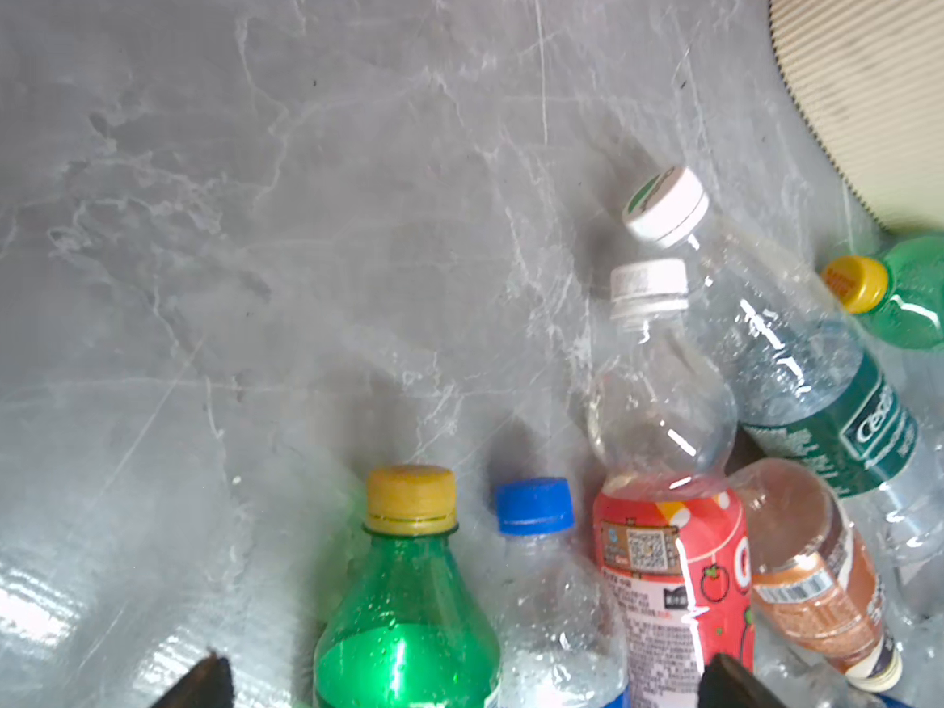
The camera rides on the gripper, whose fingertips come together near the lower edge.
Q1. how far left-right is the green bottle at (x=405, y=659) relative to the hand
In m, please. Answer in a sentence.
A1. The off-center distance of the green bottle at (x=405, y=659) from the gripper centerline is 0.017 m left.

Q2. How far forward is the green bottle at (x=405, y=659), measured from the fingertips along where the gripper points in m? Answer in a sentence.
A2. Counting only the direction the gripper points, the green bottle at (x=405, y=659) is ahead of the jaw tips by 0.048 m.

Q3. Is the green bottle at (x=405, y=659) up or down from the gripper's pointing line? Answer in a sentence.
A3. In the end effector's frame, pointing straight at the green bottle at (x=405, y=659) requires the gripper to move down.

